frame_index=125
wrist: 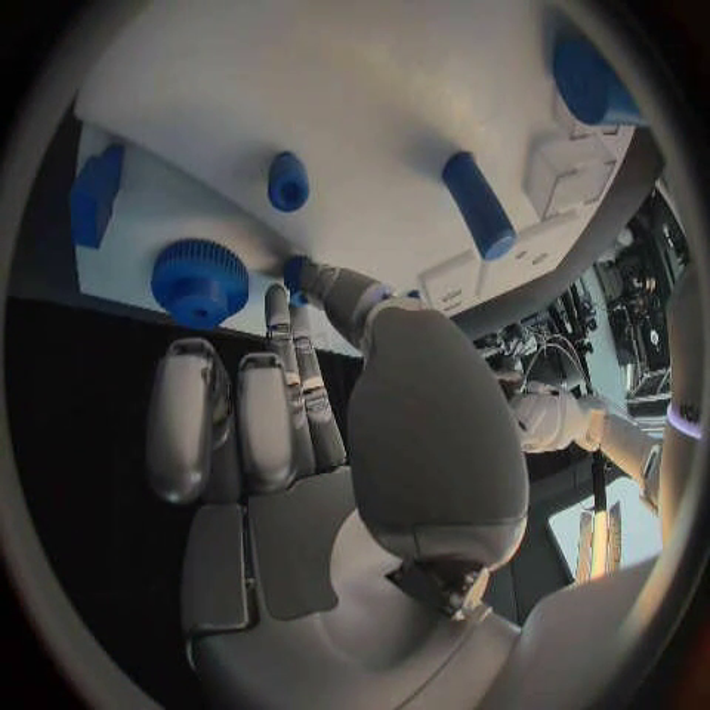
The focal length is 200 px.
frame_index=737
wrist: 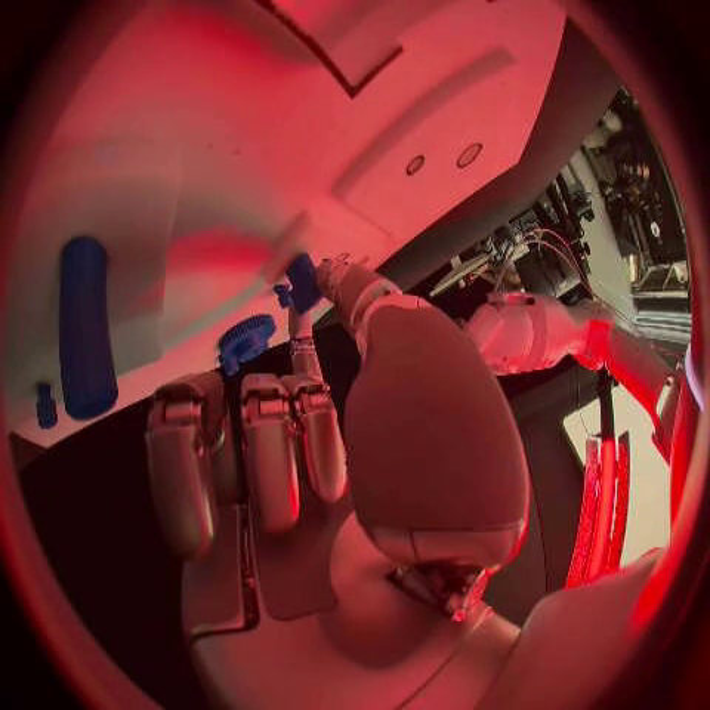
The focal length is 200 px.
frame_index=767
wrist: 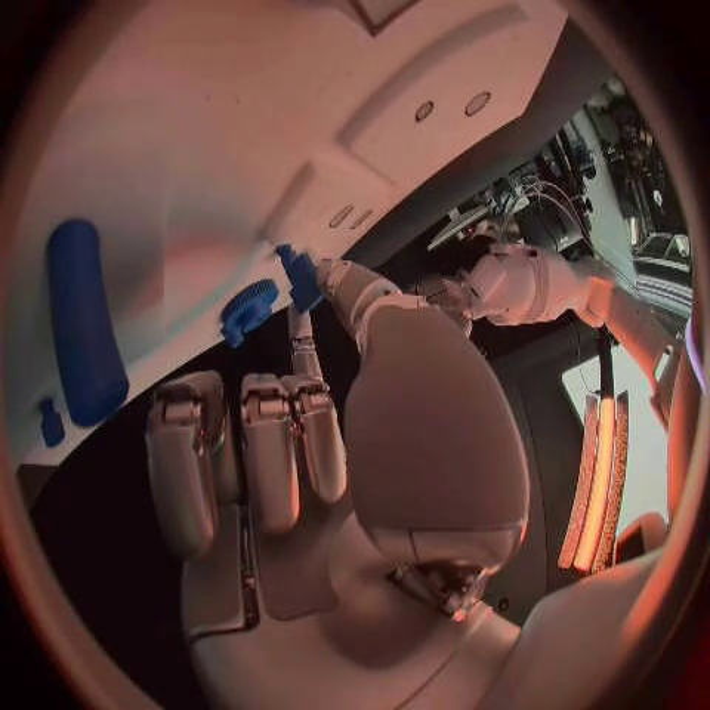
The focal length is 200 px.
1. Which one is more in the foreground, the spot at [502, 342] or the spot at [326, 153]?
the spot at [326, 153]
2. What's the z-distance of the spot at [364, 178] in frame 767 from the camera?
12 centimeters
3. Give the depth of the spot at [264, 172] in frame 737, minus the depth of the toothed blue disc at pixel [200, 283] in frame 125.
-2 centimeters
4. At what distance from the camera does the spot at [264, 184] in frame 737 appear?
7 centimeters
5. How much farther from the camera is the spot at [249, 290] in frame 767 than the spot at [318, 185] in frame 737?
7 centimeters
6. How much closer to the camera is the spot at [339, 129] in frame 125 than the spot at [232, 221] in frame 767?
3 centimeters
